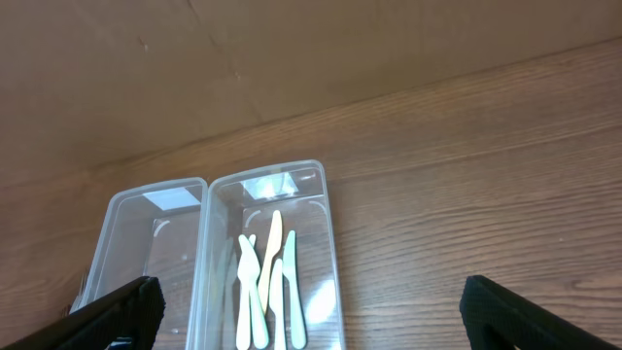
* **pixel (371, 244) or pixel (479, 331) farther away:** Pixel (371, 244).
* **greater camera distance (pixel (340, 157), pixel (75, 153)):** Pixel (75, 153).
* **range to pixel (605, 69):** 0.520 meters.
